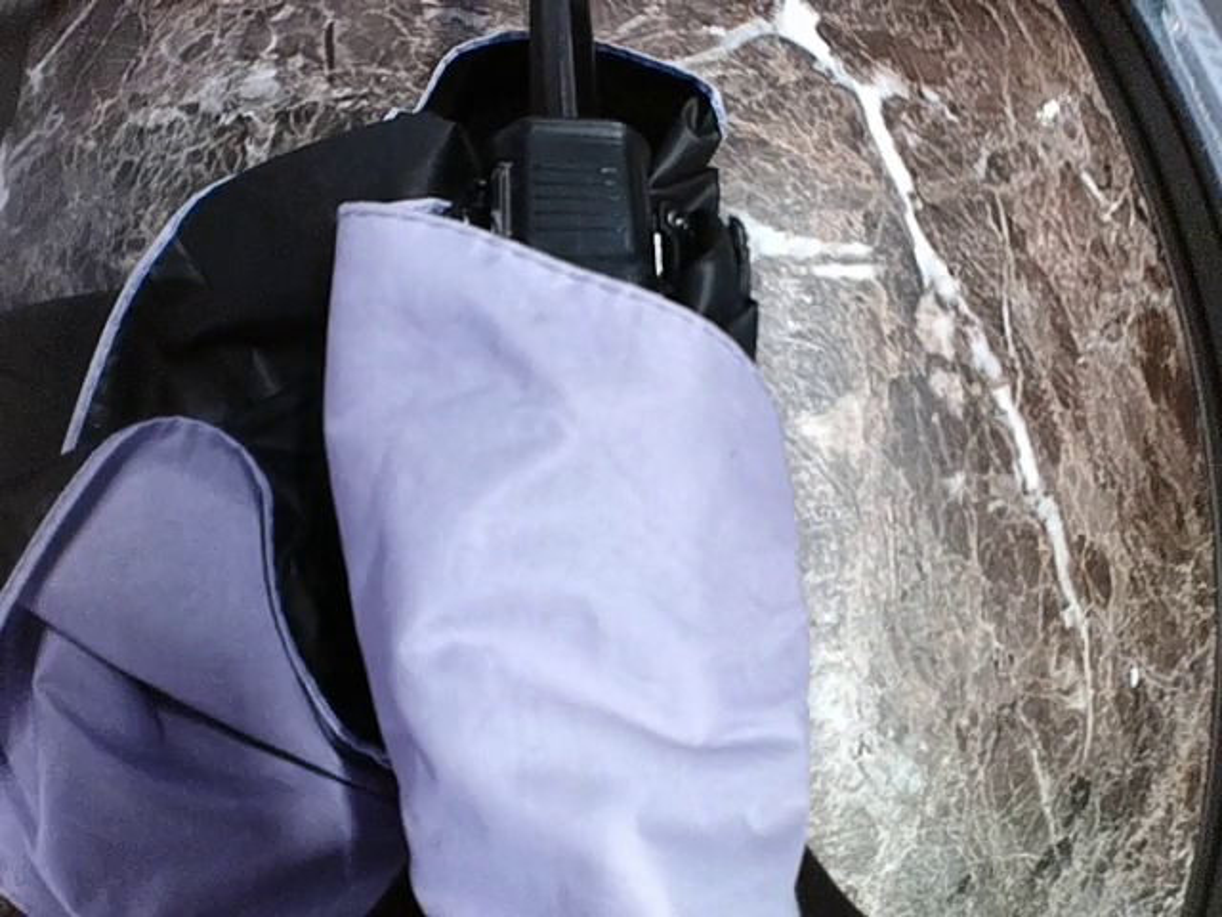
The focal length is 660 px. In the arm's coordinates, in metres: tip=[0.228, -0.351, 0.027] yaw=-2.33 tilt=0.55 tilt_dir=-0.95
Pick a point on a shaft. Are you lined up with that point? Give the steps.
Shaft: at (556, 48)
Spot straight below the gripper: (599, 771)
Offset right in the image ~ -0.009 m
Offset up in the image ~ 0.106 m
Image right, in the arm's axes = (cos(yaw), sin(yaw)) = (cos(-2.33), sin(-2.33)) = (-0.688, -0.725)
Image up, in the arm's axes = (-sin(yaw), cos(yaw)) = (0.725, -0.688)
Move = offset right * image right + offset up * image up = -0.009 * (-0.688, -0.725) + 0.106 * (0.725, -0.688) = (0.083, -0.066) m
New position = tip + move = (0.228, -0.351) + (0.083, -0.066) = (0.311, -0.417) m
Length of the move = sqrt(0.083**2 + (-0.066)**2) = 0.106 m
Lined up (within 0.02 m)? 0.106 >= 0.02, so no
